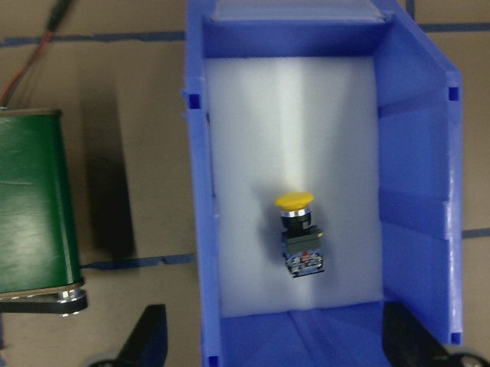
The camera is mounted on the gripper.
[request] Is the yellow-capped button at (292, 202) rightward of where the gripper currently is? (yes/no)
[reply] yes
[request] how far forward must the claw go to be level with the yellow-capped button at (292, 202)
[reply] roughly 18.0 cm
